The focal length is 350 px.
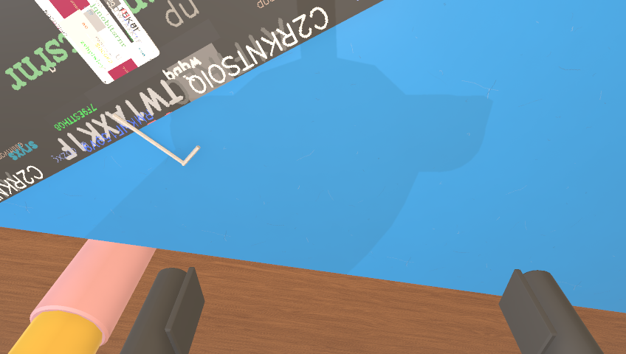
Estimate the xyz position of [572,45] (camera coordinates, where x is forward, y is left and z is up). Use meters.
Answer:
(0.249, -0.182, 0.093)

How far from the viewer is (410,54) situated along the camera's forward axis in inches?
10.05

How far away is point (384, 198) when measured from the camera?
0.330 metres

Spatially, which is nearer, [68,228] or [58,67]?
[58,67]

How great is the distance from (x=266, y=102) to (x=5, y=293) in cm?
243.6

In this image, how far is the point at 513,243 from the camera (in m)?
0.358

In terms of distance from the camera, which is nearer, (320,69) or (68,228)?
(320,69)

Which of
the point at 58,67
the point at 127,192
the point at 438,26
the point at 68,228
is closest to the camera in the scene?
the point at 438,26

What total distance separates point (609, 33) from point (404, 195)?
0.610ft

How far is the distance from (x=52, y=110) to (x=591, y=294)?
56.7 cm

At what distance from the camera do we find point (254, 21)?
0.243 m

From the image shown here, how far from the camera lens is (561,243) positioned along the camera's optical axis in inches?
14.02

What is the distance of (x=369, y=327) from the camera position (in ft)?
6.663

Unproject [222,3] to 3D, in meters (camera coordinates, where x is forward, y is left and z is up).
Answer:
(0.237, 0.060, 0.116)

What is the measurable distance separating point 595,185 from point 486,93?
14.6 cm

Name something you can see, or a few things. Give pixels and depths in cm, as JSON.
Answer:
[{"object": "card", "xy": [102, 35], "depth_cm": 25.0}, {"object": "hex key", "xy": [156, 144], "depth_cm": 29.7}]

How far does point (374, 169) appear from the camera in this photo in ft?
1.023

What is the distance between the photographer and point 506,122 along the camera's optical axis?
0.283 m
